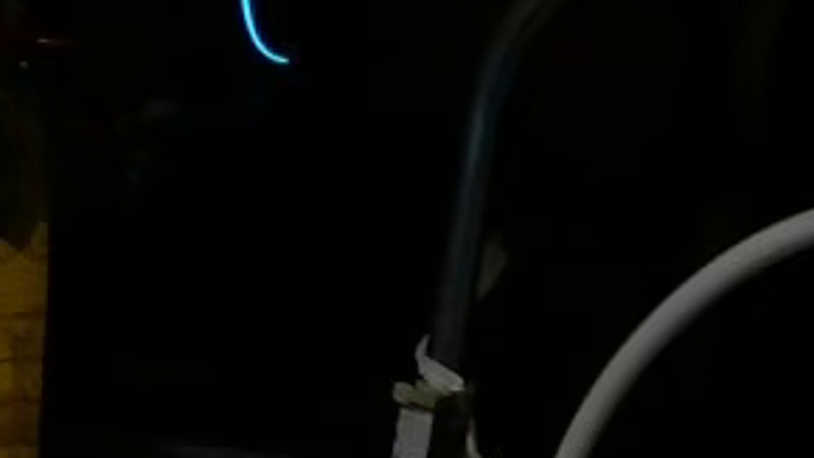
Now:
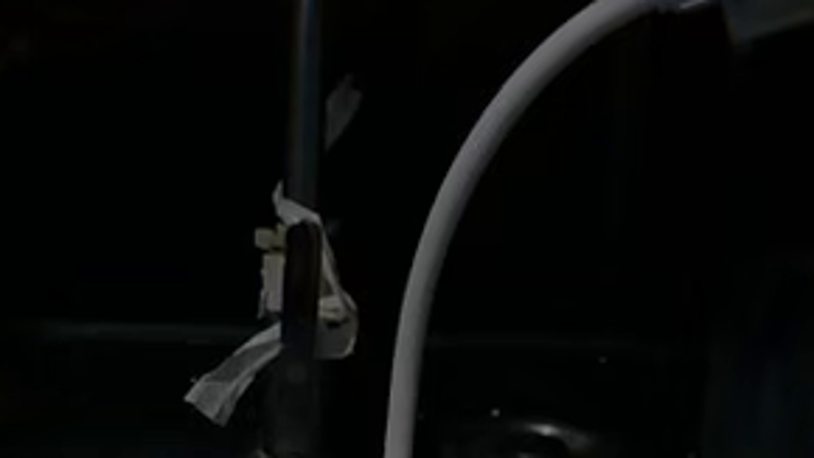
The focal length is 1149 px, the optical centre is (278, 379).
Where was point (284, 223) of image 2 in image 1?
[428, 384]
